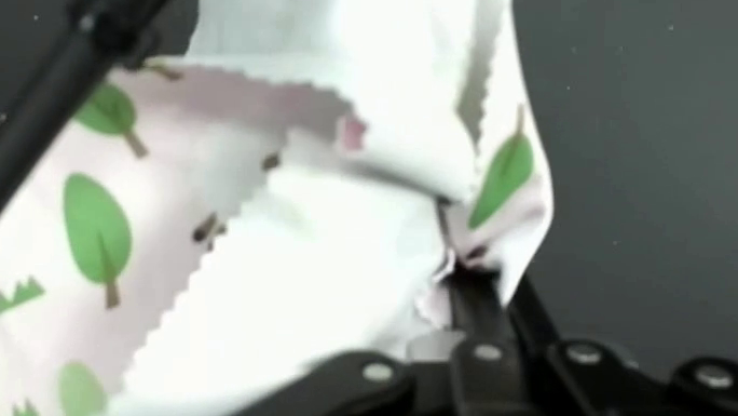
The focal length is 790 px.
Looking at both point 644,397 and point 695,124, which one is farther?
point 695,124

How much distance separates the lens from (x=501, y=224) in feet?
0.464

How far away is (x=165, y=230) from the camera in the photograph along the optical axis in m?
0.140

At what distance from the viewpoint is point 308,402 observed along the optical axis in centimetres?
11.2

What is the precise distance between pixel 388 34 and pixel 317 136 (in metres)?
0.021

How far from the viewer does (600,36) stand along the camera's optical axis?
1.338ft

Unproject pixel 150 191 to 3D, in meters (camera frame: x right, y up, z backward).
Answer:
(-0.039, 0.003, -0.141)

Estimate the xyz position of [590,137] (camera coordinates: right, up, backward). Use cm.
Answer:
(11.4, 3.6, -41.4)

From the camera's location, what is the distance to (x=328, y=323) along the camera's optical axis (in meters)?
0.132

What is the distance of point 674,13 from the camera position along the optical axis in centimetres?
42.4

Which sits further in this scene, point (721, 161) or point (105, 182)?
point (721, 161)

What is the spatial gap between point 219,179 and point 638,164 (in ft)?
1.101

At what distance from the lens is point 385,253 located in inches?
5.44

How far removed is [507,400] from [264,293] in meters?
0.043

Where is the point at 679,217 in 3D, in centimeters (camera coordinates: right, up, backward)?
(17.2, -0.6, -44.5)

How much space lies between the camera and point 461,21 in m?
0.136

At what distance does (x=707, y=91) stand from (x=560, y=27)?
0.338 ft

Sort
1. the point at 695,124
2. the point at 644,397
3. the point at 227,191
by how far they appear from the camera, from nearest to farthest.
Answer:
the point at 644,397 → the point at 227,191 → the point at 695,124

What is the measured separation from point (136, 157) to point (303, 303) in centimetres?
4.1

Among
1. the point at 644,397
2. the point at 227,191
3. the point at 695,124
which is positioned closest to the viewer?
the point at 644,397

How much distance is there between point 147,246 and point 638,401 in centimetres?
8.5

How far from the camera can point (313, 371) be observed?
4.72 inches
